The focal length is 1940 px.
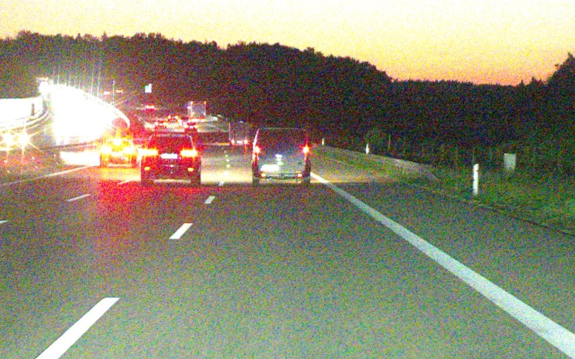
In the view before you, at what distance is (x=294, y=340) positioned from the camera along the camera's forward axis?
1544 cm

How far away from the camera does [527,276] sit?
76.9 feet

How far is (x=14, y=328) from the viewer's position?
16172 millimetres

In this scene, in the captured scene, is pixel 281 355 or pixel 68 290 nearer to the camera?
pixel 281 355

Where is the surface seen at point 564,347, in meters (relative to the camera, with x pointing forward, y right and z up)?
(15.16, 2.16, -1.31)

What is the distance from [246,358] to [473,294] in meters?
6.84

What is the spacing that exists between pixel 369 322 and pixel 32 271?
7.31m

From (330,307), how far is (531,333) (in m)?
2.89

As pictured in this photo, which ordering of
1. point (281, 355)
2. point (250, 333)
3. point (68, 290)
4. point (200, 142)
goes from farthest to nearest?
point (200, 142) > point (68, 290) > point (250, 333) > point (281, 355)

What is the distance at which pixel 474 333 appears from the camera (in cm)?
1630

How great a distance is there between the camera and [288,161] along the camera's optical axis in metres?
63.6

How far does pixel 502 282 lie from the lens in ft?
72.8

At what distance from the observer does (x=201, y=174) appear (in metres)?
62.1

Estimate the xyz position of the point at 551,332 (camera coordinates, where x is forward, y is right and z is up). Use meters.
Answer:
(16.51, 2.24, -1.29)

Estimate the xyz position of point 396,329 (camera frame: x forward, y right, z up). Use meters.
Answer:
(16.38, 0.92, -1.26)

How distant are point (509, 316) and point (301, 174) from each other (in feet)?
150

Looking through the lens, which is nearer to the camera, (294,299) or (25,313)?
(25,313)

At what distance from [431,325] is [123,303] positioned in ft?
10.8

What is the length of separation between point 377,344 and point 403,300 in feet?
14.4

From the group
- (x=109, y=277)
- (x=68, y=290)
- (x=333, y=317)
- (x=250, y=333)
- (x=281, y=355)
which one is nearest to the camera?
(x=281, y=355)

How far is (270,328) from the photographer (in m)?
16.5

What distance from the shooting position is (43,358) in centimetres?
1409
